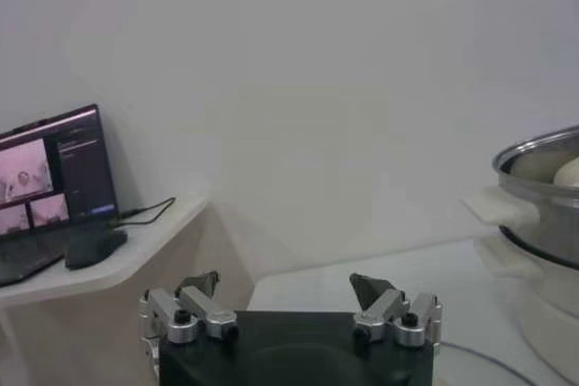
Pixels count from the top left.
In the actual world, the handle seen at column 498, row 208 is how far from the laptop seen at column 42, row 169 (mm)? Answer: About 853mm.
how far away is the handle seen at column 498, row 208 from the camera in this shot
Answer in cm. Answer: About 33.7cm from the camera.
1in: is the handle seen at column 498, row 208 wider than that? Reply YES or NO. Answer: YES
